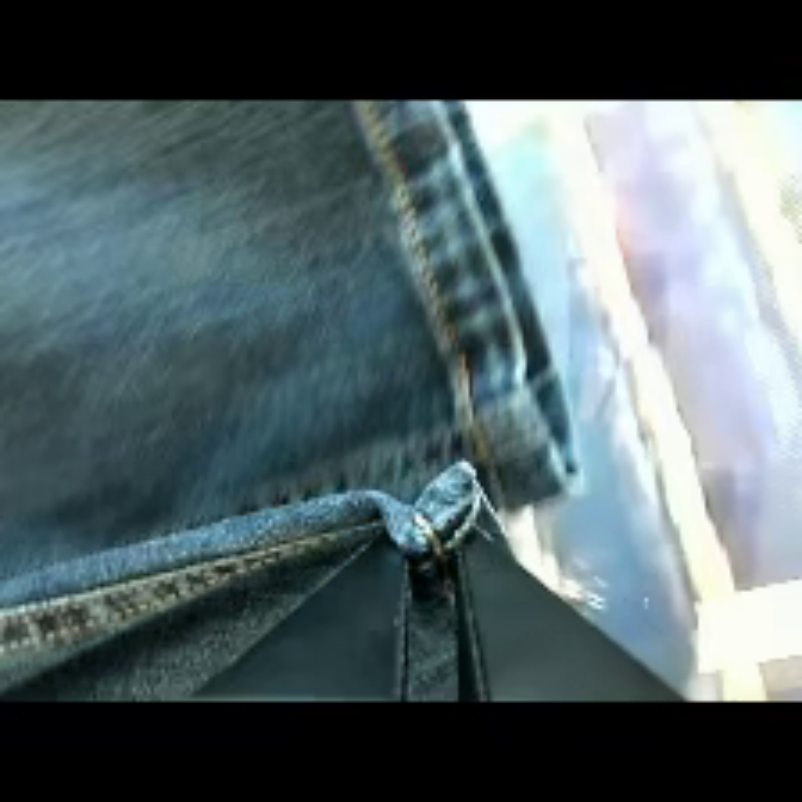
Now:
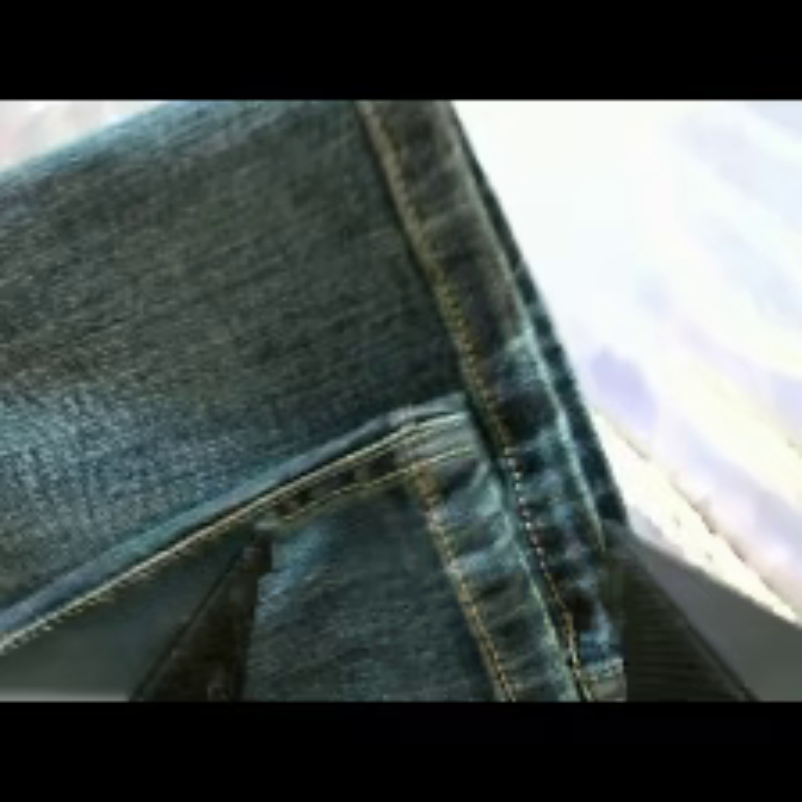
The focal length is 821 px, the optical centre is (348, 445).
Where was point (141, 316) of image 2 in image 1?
out of view
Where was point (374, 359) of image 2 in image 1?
out of view
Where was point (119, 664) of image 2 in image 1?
on the gripper
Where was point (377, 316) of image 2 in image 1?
out of view
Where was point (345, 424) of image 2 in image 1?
out of view
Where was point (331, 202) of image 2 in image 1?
out of view
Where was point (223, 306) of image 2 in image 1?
out of view
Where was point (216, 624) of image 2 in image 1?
on the gripper
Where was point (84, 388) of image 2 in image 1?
out of view
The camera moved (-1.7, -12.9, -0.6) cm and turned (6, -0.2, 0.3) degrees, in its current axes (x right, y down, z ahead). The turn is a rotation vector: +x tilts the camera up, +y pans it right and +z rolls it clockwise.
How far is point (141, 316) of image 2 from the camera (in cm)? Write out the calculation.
Same point in image 1: out of view, so can't triangulate
Estimated depth ≈ 22.2 cm
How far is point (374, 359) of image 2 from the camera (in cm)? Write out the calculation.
Same point in image 1: out of view, so can't triangulate
Estimated depth ≈ 21.9 cm
